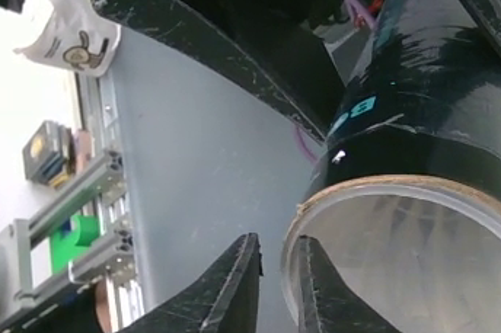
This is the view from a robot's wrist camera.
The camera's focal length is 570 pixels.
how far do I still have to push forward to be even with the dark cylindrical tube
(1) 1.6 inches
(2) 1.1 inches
2
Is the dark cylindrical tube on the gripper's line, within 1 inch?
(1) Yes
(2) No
2
